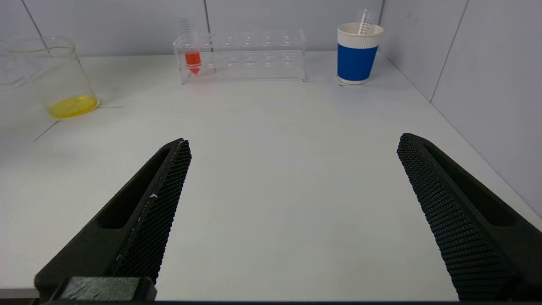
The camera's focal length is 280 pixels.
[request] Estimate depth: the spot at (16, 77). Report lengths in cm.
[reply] About 54.6 cm.
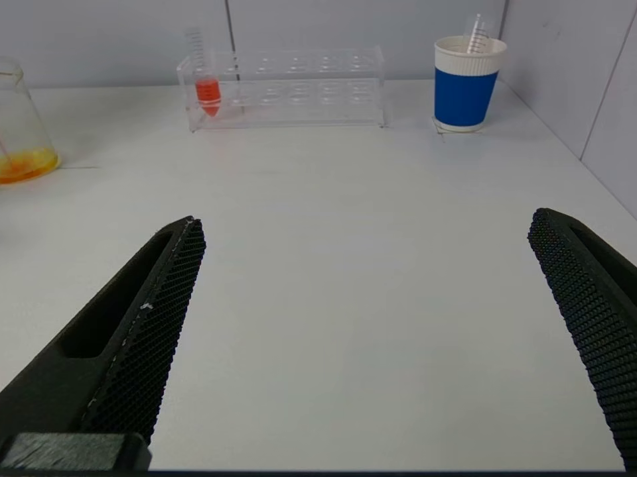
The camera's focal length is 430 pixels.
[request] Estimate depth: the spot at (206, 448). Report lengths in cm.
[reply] About 21.8 cm.
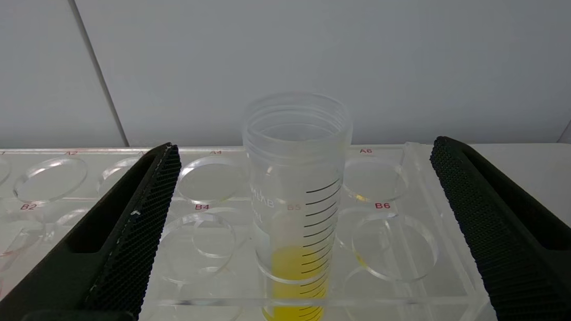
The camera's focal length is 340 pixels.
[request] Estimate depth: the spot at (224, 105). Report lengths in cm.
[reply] About 27.9 cm.
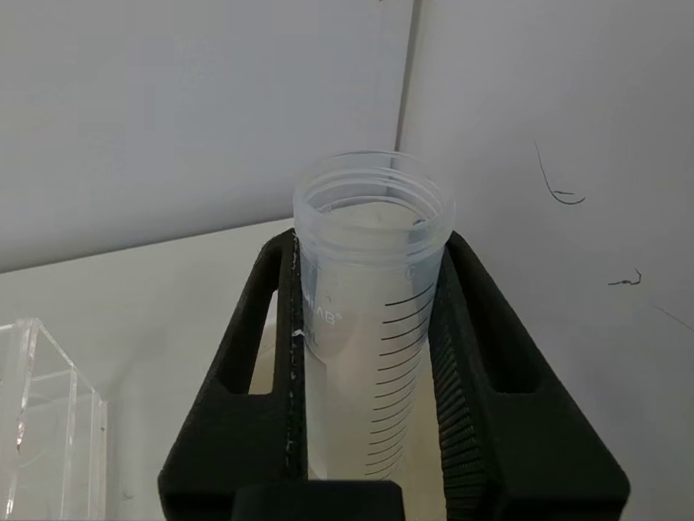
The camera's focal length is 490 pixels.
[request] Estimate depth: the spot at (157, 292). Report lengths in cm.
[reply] About 27.2 cm.
